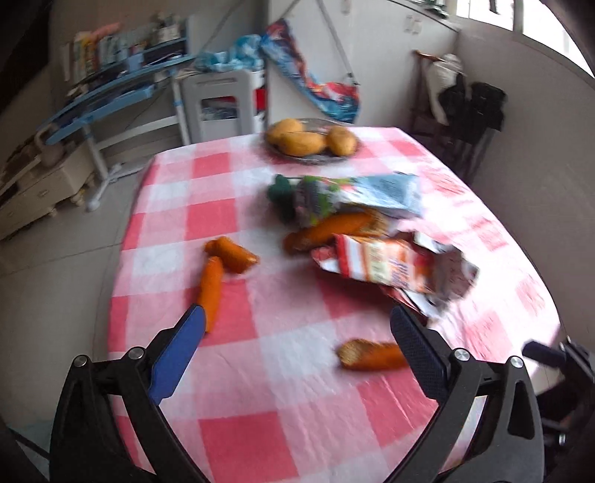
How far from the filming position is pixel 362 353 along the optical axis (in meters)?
0.14

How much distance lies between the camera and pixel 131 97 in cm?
51.7

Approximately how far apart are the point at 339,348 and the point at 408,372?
0.06 meters

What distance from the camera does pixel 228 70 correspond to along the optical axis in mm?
744

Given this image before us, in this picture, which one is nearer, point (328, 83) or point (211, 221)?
point (211, 221)

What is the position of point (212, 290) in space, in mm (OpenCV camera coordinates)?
(-63, 37, 162)

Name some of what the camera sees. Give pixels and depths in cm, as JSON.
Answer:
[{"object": "torn snack bag", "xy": [394, 266], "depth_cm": 16.3}, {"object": "pink checked tablecloth", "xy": [260, 372], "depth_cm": 13.7}, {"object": "white stool", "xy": [223, 100], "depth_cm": 88.5}, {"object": "milk carton", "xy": [357, 195], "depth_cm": 18.2}, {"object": "dark green cloth", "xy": [280, 195], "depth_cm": 22.7}]

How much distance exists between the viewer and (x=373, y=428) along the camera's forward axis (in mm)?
109

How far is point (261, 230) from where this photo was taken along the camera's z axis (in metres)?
0.22

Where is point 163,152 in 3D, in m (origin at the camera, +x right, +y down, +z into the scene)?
(-0.221, -0.147, 0.315)

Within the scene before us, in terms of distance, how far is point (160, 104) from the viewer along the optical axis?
0.94 m

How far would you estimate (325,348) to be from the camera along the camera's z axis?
150 millimetres

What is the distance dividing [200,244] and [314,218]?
4.34 inches

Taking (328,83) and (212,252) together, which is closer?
(212,252)

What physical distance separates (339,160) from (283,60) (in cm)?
84.9

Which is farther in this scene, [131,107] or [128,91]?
[131,107]

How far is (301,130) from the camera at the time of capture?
0.32 m

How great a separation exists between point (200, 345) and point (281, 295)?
0.245 feet
